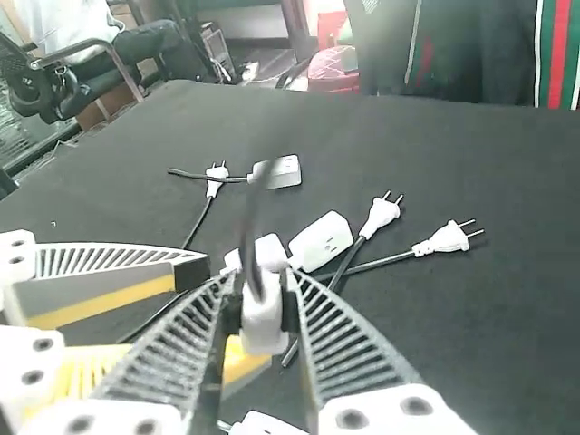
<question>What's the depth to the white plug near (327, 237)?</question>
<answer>32.0 centimetres</answer>
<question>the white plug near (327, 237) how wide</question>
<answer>3.3 centimetres</answer>
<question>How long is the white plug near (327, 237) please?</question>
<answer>5.4 centimetres</answer>
